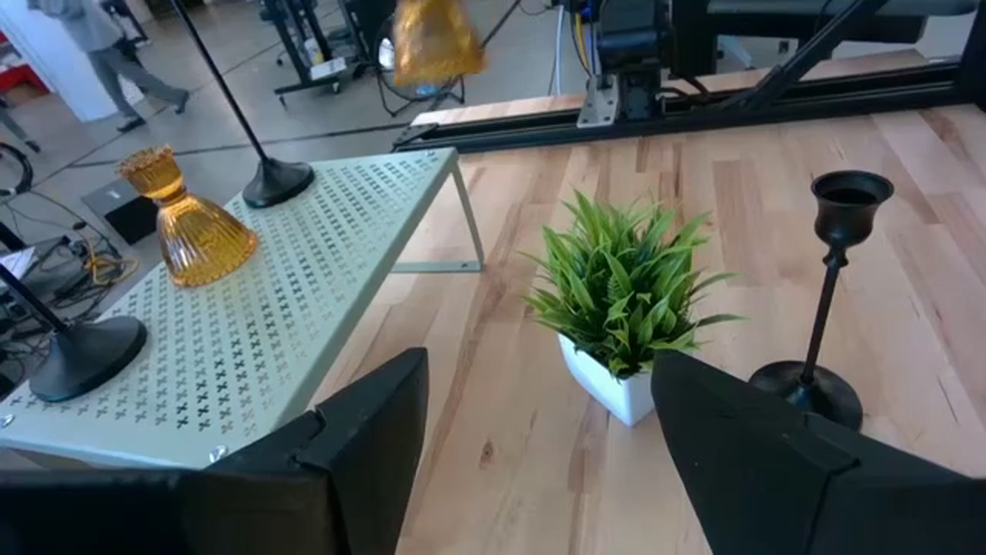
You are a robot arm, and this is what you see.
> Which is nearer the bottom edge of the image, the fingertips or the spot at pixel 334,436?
The spot at pixel 334,436.
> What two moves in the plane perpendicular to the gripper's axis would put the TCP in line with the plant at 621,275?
5.7 centimetres to the right and 3.4 centimetres down.
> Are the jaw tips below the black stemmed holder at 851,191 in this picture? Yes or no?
Yes.
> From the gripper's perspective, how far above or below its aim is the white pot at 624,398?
12.3 centimetres down.
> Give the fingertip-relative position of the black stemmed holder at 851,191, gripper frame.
15.9 centimetres to the right, 1.5 centimetres up and 14.2 centimetres forward.
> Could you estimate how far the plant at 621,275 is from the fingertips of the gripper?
Around 17.6 centimetres.
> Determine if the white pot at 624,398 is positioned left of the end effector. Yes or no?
No.
